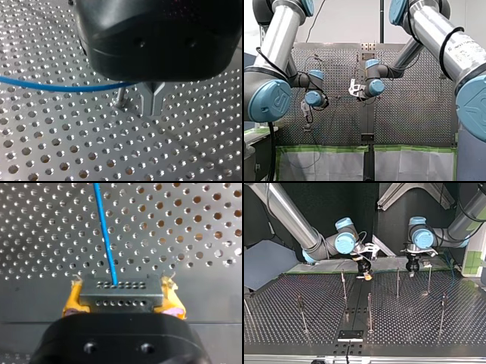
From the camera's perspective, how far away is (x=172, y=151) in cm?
24.9

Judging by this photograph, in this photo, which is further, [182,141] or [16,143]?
[182,141]

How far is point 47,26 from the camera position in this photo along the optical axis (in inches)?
14.47

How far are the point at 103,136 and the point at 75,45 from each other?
15.9 cm

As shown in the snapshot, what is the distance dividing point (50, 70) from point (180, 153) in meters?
0.19

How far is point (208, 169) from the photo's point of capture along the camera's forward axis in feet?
0.79

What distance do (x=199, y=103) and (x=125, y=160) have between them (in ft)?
0.43

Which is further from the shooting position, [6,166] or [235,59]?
[235,59]

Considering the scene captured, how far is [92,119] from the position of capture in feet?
0.88

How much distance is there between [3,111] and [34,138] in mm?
52

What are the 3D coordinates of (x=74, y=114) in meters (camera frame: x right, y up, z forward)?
(-0.054, -0.028, 0.270)

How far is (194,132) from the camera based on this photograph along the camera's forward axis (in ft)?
0.89

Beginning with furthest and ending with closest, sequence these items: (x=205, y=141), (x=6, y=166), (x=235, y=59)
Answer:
(x=235, y=59) > (x=205, y=141) > (x=6, y=166)

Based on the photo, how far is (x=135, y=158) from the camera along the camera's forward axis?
0.780 feet

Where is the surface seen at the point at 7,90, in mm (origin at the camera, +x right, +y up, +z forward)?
(-131, 0, 275)

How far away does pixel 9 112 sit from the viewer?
255 millimetres

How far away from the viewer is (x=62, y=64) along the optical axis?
31.6 cm

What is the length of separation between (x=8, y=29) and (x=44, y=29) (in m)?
0.05

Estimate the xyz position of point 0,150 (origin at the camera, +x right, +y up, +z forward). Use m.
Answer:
(-0.115, -0.057, 0.225)

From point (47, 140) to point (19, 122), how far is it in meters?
0.04

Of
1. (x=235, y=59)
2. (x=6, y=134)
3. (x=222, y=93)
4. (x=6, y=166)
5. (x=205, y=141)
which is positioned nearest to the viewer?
(x=6, y=166)

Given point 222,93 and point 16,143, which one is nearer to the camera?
point 16,143

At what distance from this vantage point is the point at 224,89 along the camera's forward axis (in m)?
0.33
